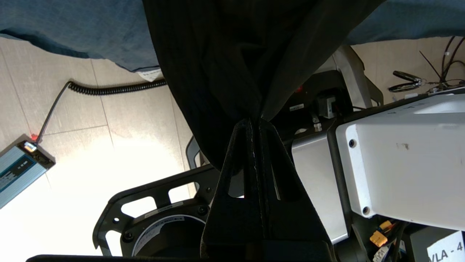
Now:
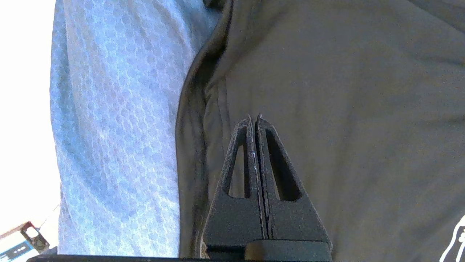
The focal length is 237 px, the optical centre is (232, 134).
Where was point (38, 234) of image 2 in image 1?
[37, 149]
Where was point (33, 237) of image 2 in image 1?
[33, 151]
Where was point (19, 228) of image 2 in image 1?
[15, 143]
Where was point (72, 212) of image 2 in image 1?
out of view
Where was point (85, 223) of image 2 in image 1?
out of view
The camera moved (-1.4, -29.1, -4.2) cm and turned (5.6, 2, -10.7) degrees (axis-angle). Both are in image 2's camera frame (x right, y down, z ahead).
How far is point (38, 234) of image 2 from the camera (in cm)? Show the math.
In image 1: (37, 149)
Lens distortion: small
Without the rotation = (37, 149) rotated by (-5.6, -2, 10.7) degrees = (20, 134)
Disparity in y = 134 - 234 = -100 px
Pixels from centre = 134 - 134 = 0 px
Depth = (focal length × move down - pixels from centre × move ahead) / disparity = (237 × (-29.1) - 0 × (-4.2)) / (-100) = (-6896.7 - 0) / (-100) = -6896.7 / (-100) = 69.0 cm
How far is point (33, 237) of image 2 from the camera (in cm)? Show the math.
In image 1: (33, 151)
Lens distortion: small
Without the rotation = (33, 151) rotated by (-5.6, -2, 10.7) degrees = (16, 136)
Disparity in y = 136 - 237 = -101 px
Pixels from centre = 136 - 134 = 2 px
Depth = (focal length × move down - pixels from centre × move ahead) / disparity = (237 × (-29.1) - 2 × (-4.2)) / (-101) = (-6896.7 - (-8.4)) / (-101) = -6888.3 / (-101) = 68.2 cm
